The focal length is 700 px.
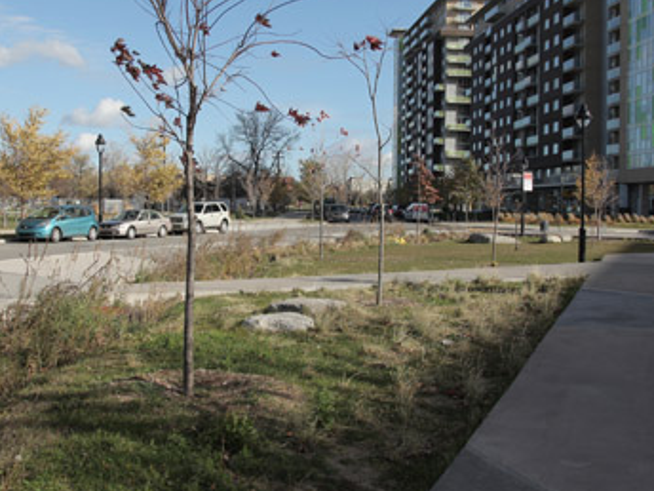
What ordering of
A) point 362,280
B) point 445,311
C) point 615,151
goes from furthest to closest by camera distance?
point 615,151 → point 362,280 → point 445,311

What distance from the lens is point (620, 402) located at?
212 inches

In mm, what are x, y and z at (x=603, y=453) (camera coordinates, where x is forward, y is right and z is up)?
(4335, 1644, -1239)

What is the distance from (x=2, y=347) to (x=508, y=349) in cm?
504

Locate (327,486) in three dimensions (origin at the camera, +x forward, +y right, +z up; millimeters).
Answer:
(3960, -2, -1340)

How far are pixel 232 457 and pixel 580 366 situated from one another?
3633mm

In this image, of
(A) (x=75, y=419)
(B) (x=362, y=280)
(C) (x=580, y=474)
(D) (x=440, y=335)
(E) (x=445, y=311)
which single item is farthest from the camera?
(B) (x=362, y=280)

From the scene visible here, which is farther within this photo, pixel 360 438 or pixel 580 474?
pixel 360 438

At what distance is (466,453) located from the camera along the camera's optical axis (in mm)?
4255

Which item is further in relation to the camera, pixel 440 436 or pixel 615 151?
pixel 615 151

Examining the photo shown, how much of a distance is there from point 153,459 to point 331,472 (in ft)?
3.45

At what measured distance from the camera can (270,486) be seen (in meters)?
3.90

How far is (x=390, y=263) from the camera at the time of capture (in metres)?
19.4

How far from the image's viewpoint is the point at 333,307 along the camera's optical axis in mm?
9679

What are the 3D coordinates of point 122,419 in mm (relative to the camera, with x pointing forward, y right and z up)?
(4694, -1391, -1177)

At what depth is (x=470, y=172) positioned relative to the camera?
70114mm

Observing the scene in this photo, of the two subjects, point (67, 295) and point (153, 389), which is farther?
point (67, 295)

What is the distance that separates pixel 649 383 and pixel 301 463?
3269mm

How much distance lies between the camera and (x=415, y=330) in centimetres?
853

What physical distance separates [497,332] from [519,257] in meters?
14.3

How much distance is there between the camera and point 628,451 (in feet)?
14.4

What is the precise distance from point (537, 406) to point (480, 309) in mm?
4856

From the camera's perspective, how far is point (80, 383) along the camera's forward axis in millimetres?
5619
